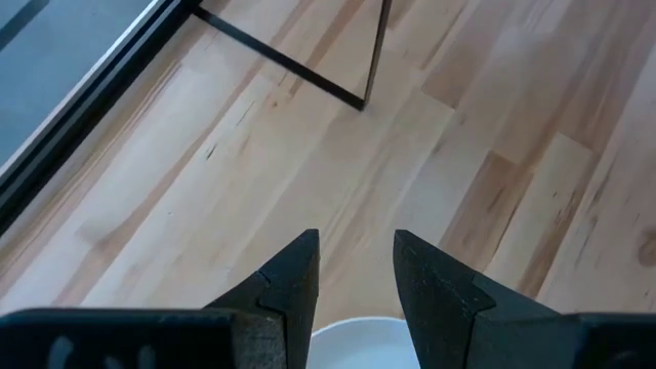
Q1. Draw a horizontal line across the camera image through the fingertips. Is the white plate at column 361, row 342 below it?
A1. Yes

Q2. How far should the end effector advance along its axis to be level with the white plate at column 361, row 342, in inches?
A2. 4.1 inches

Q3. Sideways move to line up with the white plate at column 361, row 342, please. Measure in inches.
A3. Right: 0.5 inches

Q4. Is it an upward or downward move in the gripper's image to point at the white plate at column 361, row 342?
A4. Down

